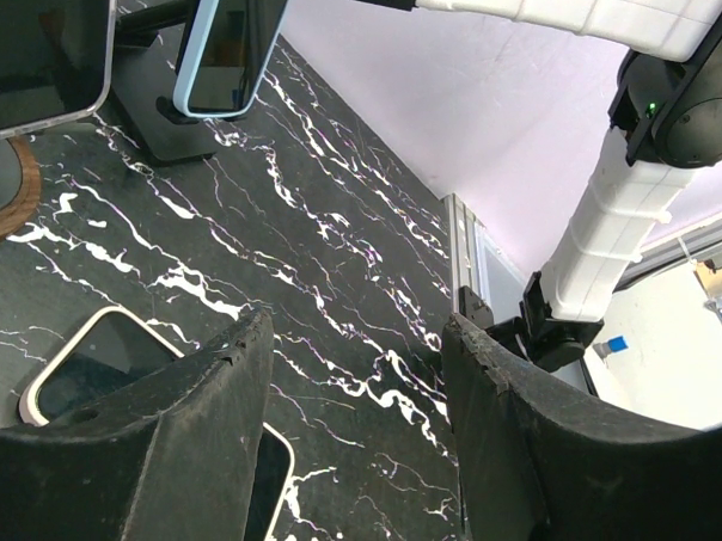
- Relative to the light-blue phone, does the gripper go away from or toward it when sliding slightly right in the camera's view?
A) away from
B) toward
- A) away from
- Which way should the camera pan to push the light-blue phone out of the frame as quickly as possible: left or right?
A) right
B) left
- A) right
